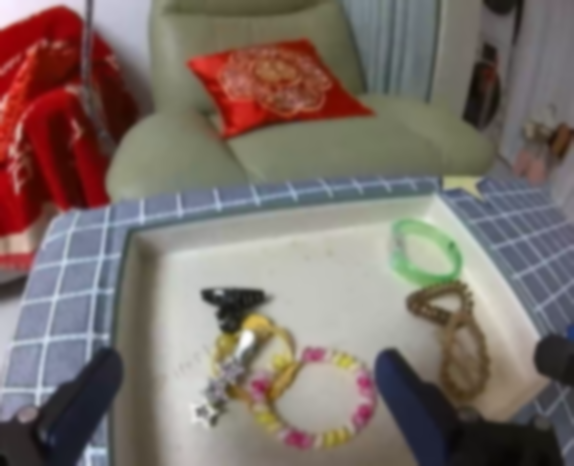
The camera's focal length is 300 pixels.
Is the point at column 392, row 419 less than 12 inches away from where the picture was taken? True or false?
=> true
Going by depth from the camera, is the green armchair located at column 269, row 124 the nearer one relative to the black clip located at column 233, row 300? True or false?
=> false
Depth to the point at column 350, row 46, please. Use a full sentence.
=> The point at column 350, row 46 has a depth from the camera of 40.9 inches.
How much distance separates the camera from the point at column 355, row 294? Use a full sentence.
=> In this image, the depth of the point at column 355, row 294 is roughly 8.5 inches.
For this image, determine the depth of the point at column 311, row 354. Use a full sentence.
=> Seen from the camera, the point at column 311, row 354 lies at a depth of 6.7 inches.
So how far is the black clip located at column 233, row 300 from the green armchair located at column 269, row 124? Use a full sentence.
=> The segment joining the black clip located at column 233, row 300 and the green armchair located at column 269, row 124 has a length of 23.6 inches.
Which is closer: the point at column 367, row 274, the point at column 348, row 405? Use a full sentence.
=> Looking at the point at column 367, row 274 and the point at column 348, row 405, what sits nearer the lens is the point at column 348, row 405.
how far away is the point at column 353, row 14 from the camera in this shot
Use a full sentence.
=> From where the picture was taken, the point at column 353, row 14 is about 40.1 inches away.
